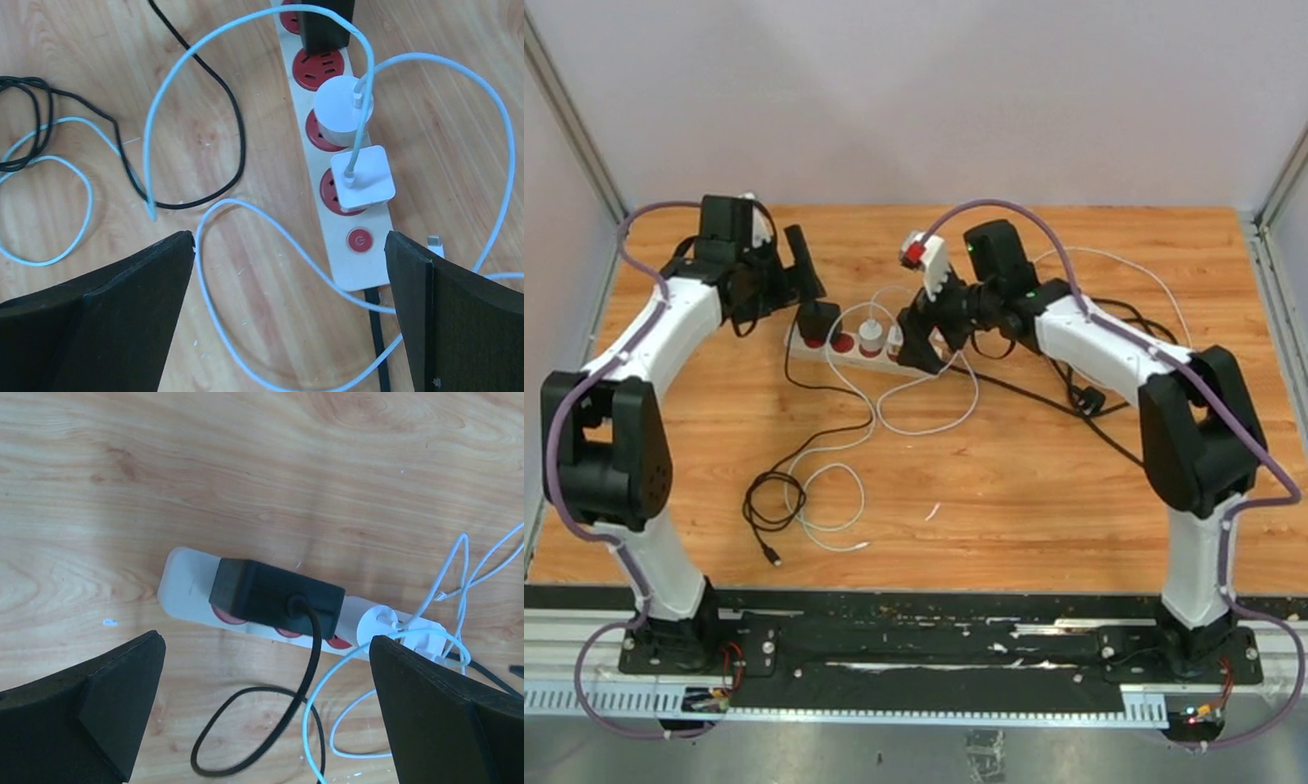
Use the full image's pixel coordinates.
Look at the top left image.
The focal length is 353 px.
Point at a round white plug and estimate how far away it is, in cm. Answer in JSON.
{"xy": [339, 106], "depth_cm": 20.2}
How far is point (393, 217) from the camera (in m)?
0.26
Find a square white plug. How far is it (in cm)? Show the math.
Pixel: (363, 178)
Opposite edges: (336, 184), (389, 170)
Span in pixels = sqrt((389 - 336)^2 + (184 - 170)^2) = 55 px
Real span ≈ 3.1 cm
Distance from the camera = focal length * real span / span in pixels = 353 * 3.1 / 55 = 19.9 cm
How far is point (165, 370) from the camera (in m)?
0.26
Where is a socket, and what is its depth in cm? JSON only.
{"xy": [360, 261], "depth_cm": 22.6}
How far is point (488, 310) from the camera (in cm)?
6.9
